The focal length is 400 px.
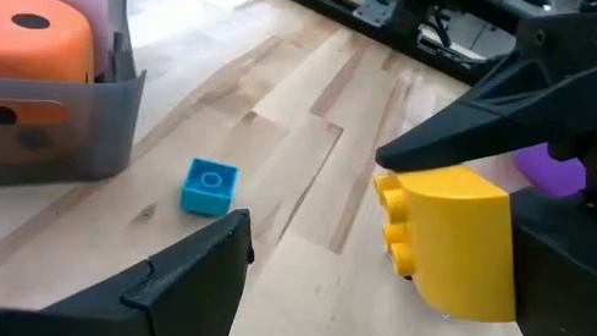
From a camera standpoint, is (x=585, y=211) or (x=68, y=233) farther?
(x=68, y=233)

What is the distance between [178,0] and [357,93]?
0.847 feet

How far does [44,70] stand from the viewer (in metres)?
0.229

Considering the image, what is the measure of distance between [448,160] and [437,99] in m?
0.456

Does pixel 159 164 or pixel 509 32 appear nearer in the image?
pixel 159 164

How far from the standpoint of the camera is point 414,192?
9.9cm

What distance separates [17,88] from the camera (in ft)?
0.706

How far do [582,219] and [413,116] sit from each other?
1.160 ft

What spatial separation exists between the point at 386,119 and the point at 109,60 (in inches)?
11.26

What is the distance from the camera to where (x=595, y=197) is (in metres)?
0.133

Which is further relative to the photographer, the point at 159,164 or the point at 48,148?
the point at 159,164

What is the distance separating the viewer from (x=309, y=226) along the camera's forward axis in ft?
0.991

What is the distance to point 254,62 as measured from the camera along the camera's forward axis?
1.501 feet

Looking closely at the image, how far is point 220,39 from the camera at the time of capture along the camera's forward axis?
1.549 feet

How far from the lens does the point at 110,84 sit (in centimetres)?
23.0

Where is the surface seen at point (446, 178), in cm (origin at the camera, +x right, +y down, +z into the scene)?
(4.0, 0.3, 10.3)

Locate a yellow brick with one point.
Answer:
[455, 238]

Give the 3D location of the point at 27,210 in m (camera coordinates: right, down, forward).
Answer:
(-0.160, 0.025, 0.250)
